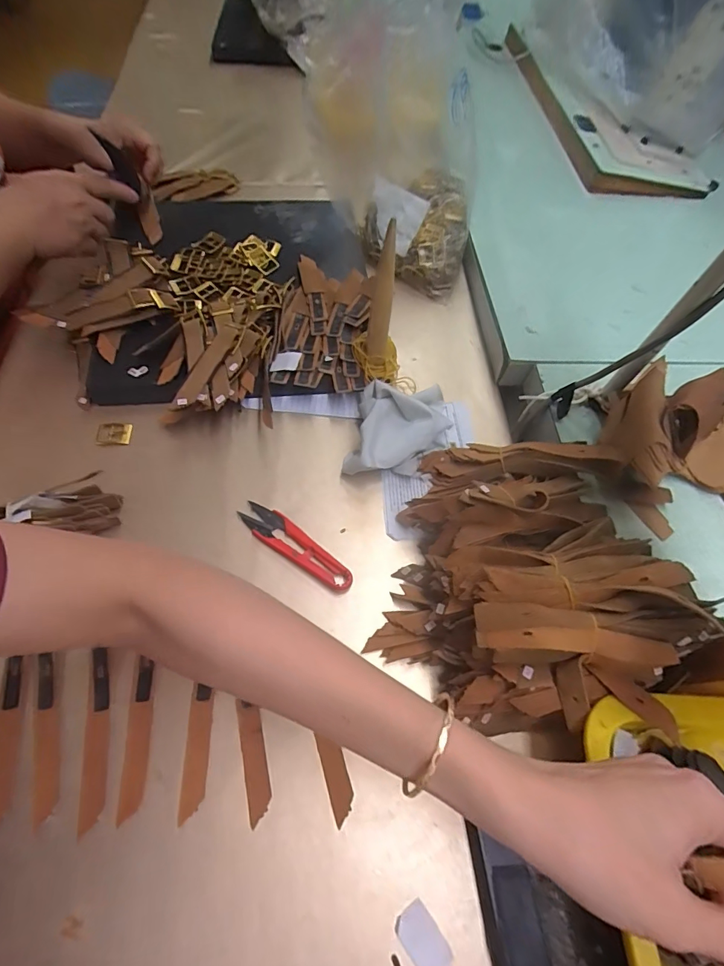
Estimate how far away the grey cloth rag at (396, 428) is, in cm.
44.5
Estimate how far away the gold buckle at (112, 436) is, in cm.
43.8
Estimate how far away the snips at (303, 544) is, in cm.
39.4
